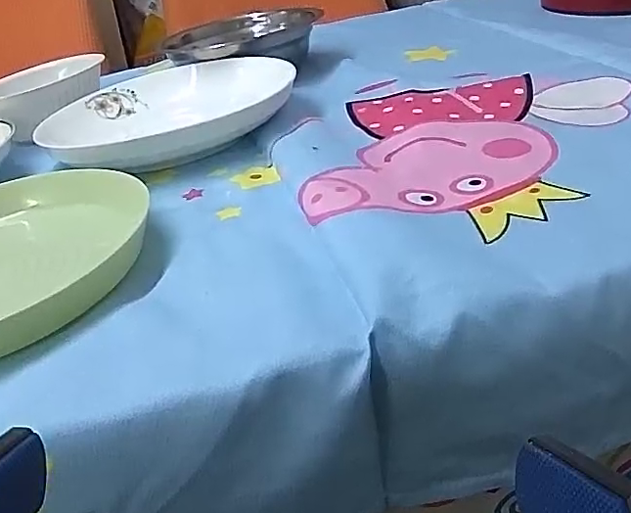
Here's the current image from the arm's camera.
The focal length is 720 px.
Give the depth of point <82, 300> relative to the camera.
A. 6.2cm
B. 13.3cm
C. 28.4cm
C
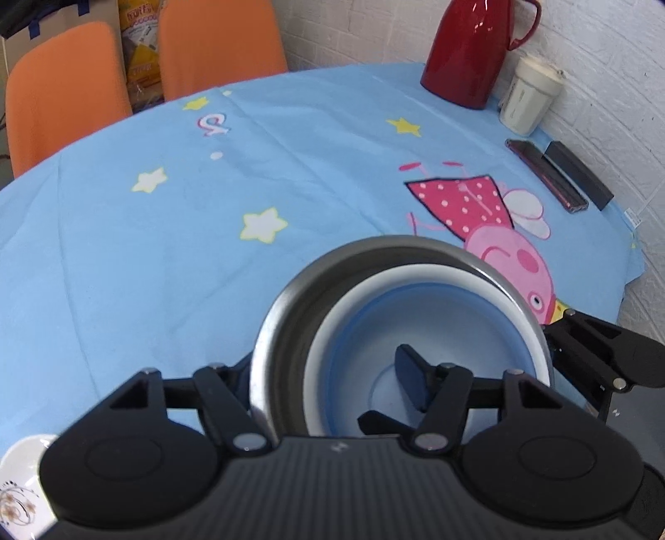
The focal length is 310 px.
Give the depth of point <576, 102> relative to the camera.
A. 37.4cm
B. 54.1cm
A
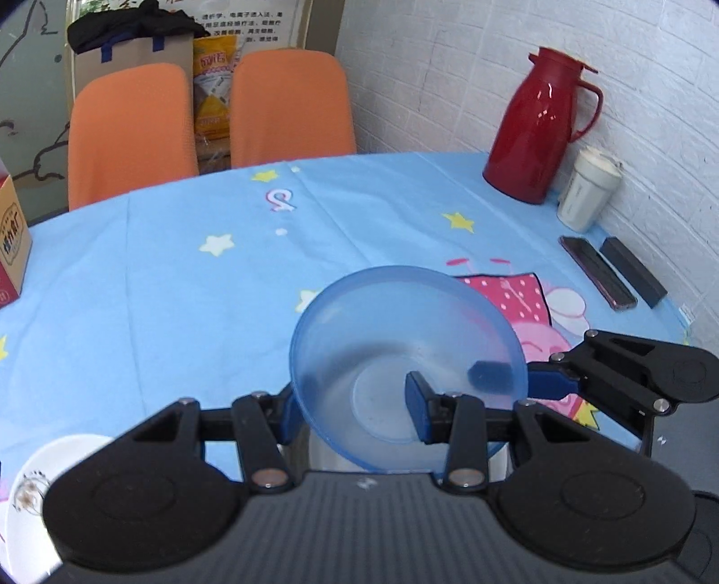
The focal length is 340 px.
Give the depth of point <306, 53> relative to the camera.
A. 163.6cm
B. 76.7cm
B
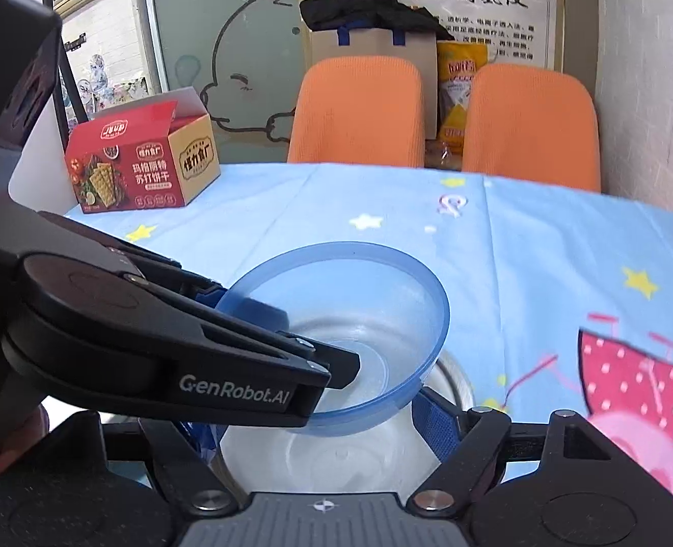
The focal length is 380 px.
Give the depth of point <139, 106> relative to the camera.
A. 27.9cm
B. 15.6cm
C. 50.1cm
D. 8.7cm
C
